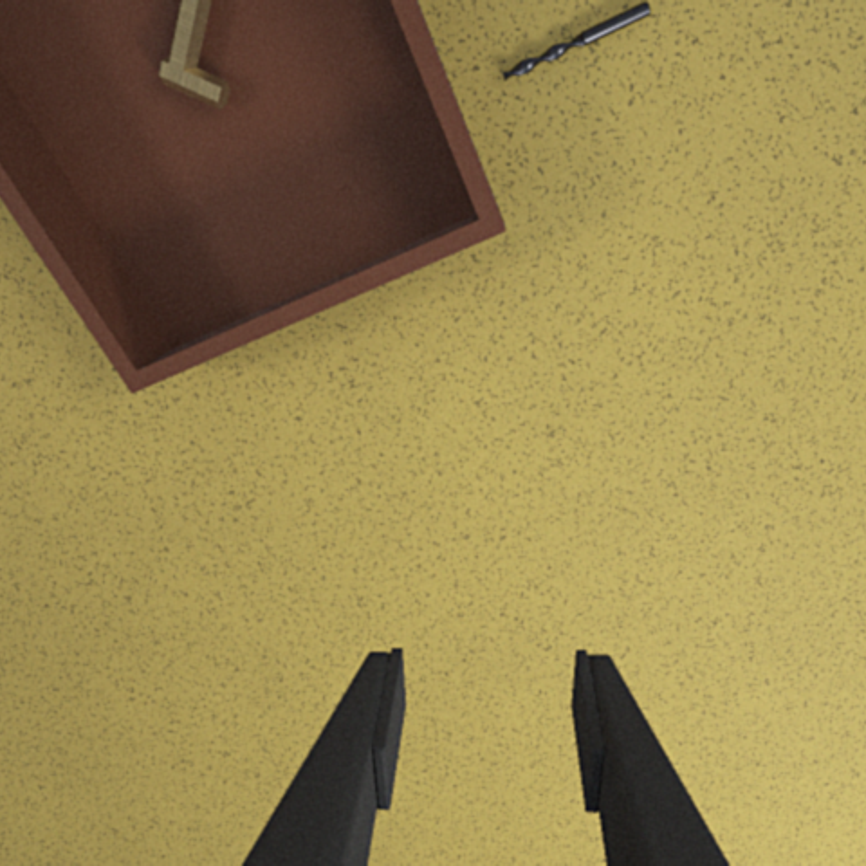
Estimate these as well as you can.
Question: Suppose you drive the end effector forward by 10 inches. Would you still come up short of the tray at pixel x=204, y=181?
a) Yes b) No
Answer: b)

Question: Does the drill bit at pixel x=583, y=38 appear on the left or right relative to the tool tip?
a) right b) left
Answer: a)

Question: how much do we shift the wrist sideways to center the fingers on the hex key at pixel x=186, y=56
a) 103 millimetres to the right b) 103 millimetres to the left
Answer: b)

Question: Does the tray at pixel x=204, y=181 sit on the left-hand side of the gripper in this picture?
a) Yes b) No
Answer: a)

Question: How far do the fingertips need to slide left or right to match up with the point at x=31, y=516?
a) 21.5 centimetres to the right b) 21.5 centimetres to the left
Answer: b)

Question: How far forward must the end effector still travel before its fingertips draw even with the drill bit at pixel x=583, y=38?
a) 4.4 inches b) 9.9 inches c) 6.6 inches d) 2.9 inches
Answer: c)

